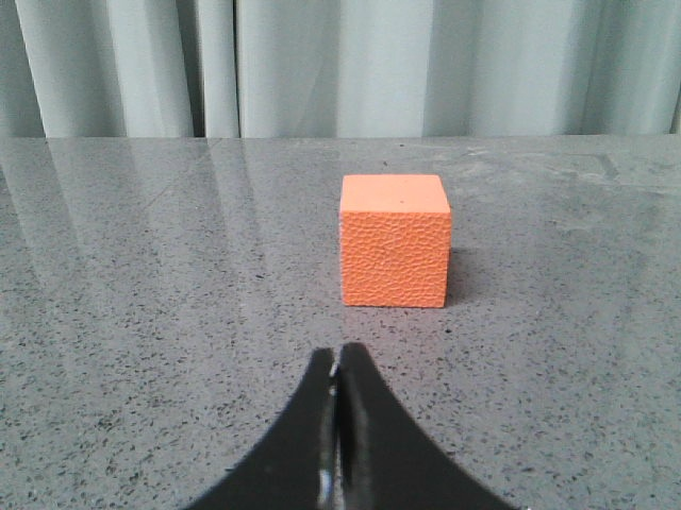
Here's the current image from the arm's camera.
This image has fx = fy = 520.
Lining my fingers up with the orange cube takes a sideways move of 0.027 metres to the right.
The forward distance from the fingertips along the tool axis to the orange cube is 0.165 metres.
